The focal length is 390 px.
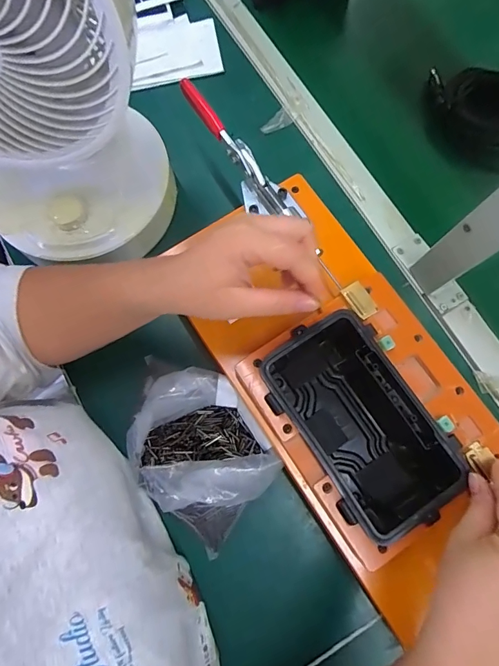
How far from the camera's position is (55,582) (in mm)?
249

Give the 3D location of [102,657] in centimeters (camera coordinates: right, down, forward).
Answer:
(-9.1, 20.2, 24.5)

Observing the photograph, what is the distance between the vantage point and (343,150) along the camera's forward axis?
0.500 m

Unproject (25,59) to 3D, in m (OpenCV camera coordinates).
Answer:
(-0.160, -0.195, 0.281)

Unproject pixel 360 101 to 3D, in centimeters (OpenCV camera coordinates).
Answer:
(18.4, -38.4, 65.4)

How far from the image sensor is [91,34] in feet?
0.892

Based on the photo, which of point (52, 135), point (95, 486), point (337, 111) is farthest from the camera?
point (337, 111)

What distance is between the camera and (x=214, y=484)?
370 mm

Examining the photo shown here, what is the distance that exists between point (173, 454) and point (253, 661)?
21.6 cm

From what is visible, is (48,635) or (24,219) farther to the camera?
(24,219)

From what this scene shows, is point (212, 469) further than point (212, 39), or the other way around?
point (212, 39)

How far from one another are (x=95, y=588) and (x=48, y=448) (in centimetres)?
10.3

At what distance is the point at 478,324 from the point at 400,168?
0.355m

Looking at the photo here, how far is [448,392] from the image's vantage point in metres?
0.338

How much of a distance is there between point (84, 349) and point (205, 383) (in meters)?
0.120

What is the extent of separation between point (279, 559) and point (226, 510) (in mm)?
84

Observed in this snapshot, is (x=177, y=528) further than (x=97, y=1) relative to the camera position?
Yes

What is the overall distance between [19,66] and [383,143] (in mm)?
571

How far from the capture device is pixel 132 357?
1.590 feet

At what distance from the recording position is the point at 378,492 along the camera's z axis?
377 millimetres

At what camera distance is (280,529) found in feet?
1.361

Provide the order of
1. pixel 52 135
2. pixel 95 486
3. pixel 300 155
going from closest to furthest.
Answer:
pixel 95 486
pixel 52 135
pixel 300 155

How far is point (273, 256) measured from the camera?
0.860ft
